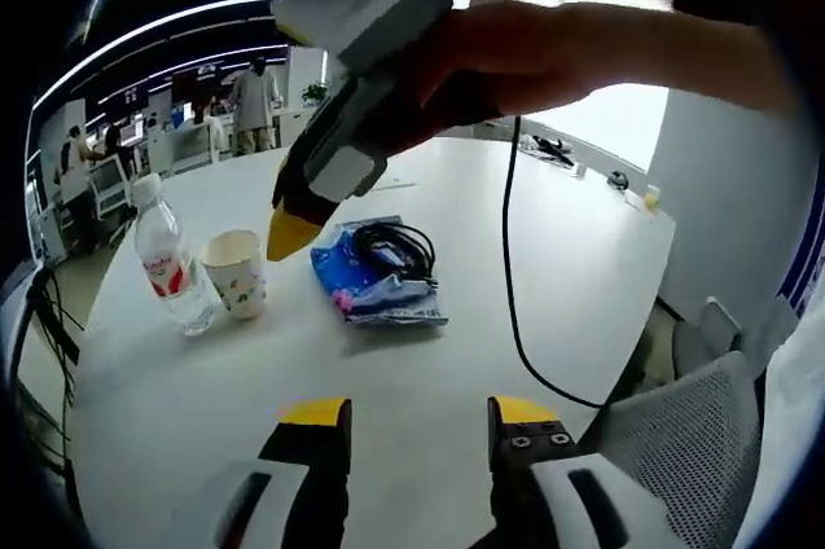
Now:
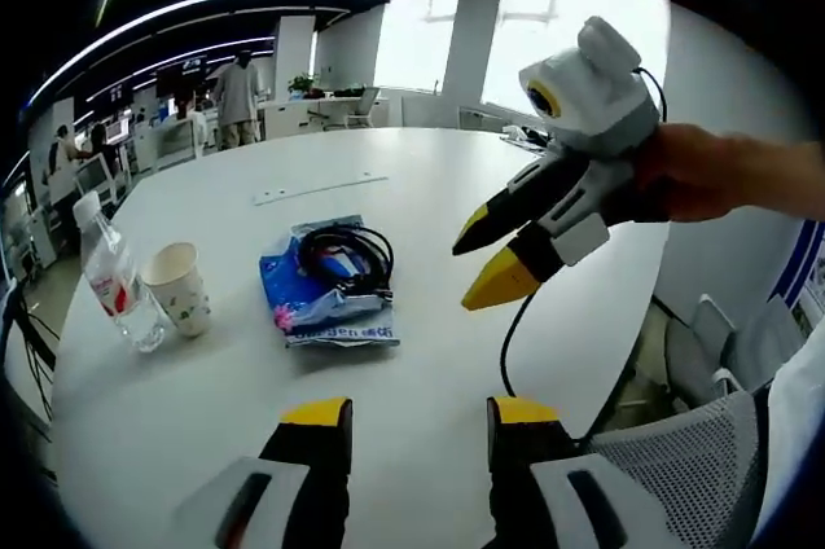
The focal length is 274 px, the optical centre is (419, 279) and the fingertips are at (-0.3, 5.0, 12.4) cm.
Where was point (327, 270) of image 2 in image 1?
[380, 260]
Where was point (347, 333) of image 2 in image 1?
[402, 313]
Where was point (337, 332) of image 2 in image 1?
[394, 312]
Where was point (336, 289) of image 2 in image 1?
[393, 274]
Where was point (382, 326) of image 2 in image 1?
[430, 309]
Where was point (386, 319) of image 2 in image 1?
[432, 303]
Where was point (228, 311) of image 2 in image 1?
[279, 297]
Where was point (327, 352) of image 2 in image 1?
[380, 332]
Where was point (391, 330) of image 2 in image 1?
[438, 312]
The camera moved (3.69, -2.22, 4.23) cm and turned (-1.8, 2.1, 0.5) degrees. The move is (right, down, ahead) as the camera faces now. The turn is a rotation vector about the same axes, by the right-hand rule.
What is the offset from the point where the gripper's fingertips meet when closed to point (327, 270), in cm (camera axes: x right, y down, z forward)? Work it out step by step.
Match in image 1: (380, 260)
Lens distortion: too large to triangulate
Depth ≈ 26.2 cm
Right of the camera ≈ -9.2 cm
Down from the camera ≈ -0.9 cm
Offset = (right, down, depth) − fingertips = (-9.2, -0.9, 26.2) − (-0.3, 5.0, 12.4) = (-8.9, -5.9, 13.8) cm
Between the fingers? no
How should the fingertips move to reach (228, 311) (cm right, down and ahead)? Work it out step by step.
Match in image 1: (279, 297)
Lens distortion: too large to triangulate
Depth ≈ 24.6 cm
Right of the camera ≈ -21.0 cm
Down from the camera ≈ 3.5 cm
Offset = (right, down, depth) − fingertips = (-21.0, 3.5, 24.6) − (-0.3, 5.0, 12.4) = (-20.7, -1.5, 12.2) cm
Between the fingers? no
